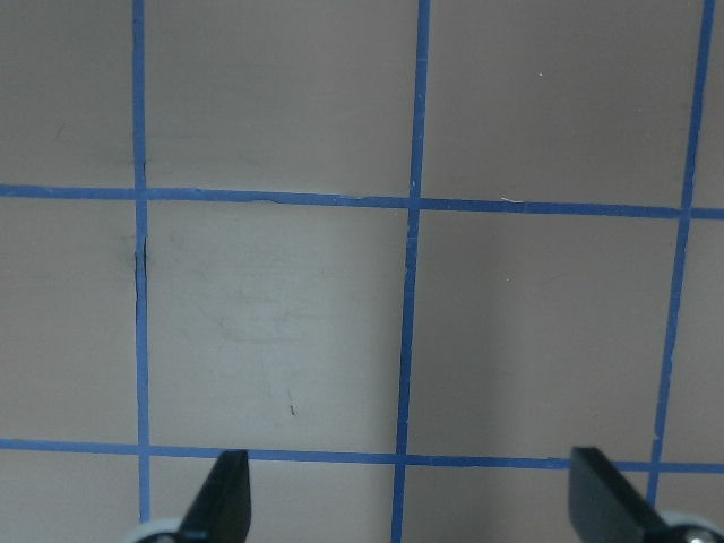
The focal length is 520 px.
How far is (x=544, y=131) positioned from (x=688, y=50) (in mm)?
139

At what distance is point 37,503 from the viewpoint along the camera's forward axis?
19.50 inches

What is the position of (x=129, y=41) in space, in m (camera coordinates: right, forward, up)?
(-0.201, 0.443, 0.195)

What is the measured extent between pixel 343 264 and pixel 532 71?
23.2 centimetres

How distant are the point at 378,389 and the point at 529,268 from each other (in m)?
0.176

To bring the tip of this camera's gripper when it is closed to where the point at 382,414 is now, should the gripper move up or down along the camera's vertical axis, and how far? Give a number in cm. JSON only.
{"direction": "down", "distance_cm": 7.5}

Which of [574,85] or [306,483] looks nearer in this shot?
[574,85]

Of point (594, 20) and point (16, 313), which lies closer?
point (594, 20)

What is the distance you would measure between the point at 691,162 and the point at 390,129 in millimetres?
265

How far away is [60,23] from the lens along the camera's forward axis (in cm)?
44.1

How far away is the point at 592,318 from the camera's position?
1.555 ft

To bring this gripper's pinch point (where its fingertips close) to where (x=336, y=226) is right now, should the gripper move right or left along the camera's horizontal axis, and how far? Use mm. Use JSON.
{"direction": "left", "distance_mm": 39}

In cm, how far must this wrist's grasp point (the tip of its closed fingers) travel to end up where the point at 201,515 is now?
6.8

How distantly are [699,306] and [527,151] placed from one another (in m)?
0.212

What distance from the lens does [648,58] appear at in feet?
1.462

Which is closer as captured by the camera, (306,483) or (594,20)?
(594,20)

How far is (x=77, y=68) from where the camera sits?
44.6cm

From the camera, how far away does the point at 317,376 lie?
0.480 metres

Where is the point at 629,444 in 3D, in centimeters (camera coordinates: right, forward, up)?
(24.6, 48.9, -16.3)

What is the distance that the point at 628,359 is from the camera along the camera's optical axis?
0.479 m

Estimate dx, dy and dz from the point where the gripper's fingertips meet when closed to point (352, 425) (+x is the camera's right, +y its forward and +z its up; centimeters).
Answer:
(-2.5, 32.6, -8.6)

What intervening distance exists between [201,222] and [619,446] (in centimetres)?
43.6

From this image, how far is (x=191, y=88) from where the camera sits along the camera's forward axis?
448mm

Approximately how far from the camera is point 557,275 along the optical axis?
0.469 metres

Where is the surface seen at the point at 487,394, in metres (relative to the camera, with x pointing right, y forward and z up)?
(0.111, 0.482, -0.114)
